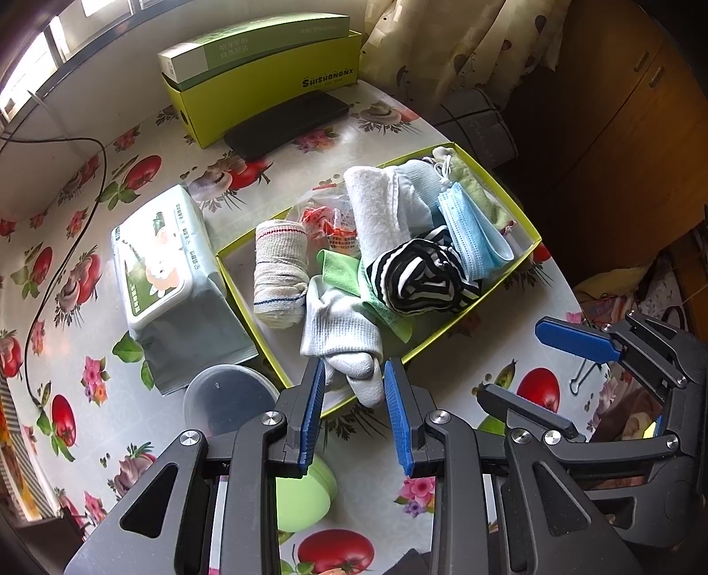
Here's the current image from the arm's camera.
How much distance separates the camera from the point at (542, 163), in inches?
~26.4 inches
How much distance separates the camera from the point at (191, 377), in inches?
~7.0 inches
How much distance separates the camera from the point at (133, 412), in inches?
~7.3 inches
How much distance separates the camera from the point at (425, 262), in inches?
~7.5 inches
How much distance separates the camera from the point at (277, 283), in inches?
~7.4 inches
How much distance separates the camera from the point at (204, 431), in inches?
~5.5 inches
